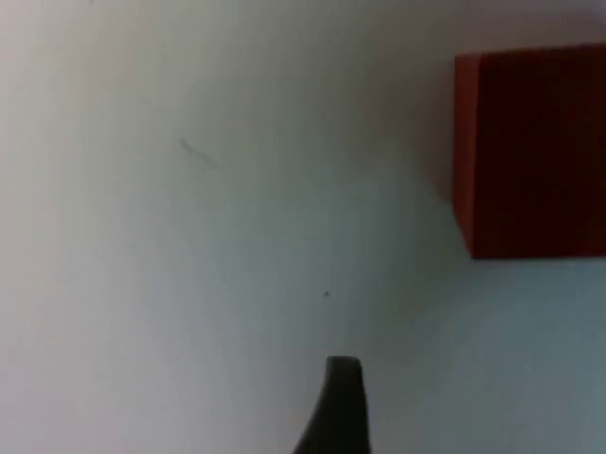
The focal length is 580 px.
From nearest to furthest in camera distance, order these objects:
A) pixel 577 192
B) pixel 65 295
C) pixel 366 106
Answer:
1. pixel 577 192
2. pixel 366 106
3. pixel 65 295

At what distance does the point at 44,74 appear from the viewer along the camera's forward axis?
0.669 ft

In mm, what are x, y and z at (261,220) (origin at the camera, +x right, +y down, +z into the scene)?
(-14, -8, 207)

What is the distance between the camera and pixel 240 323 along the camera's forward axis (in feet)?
0.721

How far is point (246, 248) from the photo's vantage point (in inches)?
8.30

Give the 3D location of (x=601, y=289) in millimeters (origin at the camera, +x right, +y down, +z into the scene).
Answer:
(101, 16, 196)

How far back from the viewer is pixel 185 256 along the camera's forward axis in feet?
0.707

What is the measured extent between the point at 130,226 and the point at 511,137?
5.50 inches

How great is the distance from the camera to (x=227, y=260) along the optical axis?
0.213 meters

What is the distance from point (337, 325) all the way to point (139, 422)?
9.4cm

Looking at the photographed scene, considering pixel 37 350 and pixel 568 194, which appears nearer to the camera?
pixel 568 194

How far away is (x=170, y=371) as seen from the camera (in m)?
0.230

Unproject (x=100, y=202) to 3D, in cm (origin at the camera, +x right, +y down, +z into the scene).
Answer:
(-7.4, -1.5, 21.4)

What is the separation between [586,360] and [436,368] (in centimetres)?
5.1

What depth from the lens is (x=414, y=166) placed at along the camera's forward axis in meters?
0.194

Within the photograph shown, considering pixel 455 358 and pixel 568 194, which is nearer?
pixel 568 194

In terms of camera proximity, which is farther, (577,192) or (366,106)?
(366,106)

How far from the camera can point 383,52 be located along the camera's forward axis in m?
0.185

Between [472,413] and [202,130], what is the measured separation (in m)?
0.143

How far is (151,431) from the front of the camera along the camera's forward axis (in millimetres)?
239

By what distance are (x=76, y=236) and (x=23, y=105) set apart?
0.050 meters

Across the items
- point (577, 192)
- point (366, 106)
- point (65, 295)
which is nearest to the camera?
point (577, 192)

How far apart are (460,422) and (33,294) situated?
0.565 feet
